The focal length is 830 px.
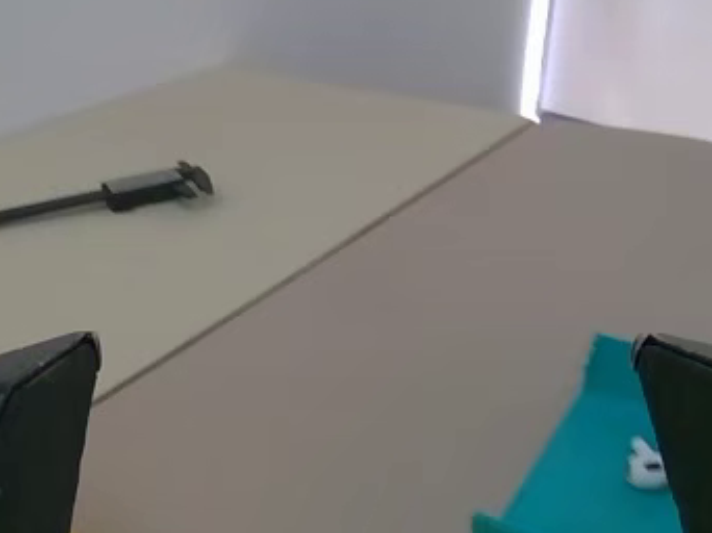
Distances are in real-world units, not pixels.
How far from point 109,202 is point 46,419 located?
0.508 meters

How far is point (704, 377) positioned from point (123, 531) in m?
0.261

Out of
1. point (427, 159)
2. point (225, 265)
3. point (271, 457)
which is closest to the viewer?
point (271, 457)

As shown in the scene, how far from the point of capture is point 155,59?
2.731ft

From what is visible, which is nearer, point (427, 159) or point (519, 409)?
point (519, 409)

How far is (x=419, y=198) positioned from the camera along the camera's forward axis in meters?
0.621

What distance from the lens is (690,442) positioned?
91 mm

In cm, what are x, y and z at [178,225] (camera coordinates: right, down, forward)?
(-12.2, -2.7, 55.8)

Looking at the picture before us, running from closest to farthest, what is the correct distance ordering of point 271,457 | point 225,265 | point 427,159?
point 271,457, point 225,265, point 427,159

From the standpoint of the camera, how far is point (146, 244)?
52.9 centimetres

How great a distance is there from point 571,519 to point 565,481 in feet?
0.073

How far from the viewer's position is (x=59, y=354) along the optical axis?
8.7cm

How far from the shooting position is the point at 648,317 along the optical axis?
46.5 centimetres

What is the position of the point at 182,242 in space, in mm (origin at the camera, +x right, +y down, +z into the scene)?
(-114, -15, 533)

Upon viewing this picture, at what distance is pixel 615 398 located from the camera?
38.5 centimetres

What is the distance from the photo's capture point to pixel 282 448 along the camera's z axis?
351mm

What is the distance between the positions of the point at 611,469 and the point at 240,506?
15.5 cm

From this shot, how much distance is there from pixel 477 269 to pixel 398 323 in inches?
3.35

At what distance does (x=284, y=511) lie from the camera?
31.6 centimetres

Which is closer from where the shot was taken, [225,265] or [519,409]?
[519,409]

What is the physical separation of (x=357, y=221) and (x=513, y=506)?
28.6cm

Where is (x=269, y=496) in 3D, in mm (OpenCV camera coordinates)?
(-35, 93, 323)

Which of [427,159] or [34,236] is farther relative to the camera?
[427,159]
